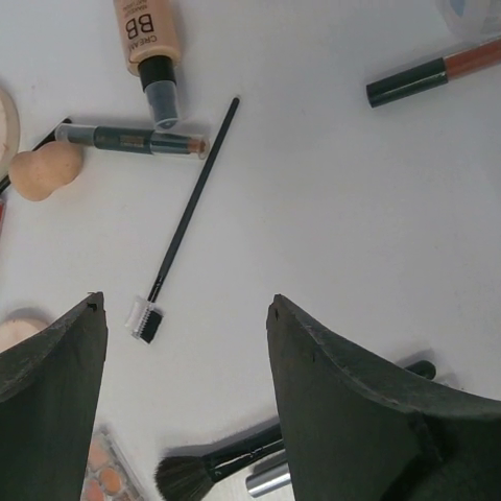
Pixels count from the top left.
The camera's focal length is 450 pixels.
Input: If the arm jogs its gripper a bit to the left in the camera image, does that move it away from or toward the eyeshadow palette at pixel (103,480)?
A. away from
B. toward
Output: B
Input: If we cropped this photo down to only its right half, would the eyeshadow palette at pixel (103,480) still be in it?
A. no
B. yes
Output: A
Input: To put the long thin black brush at pixel (146,317) at the image centre by sliding the object itself, should it move right or left?
A. right
B. left
Output: A
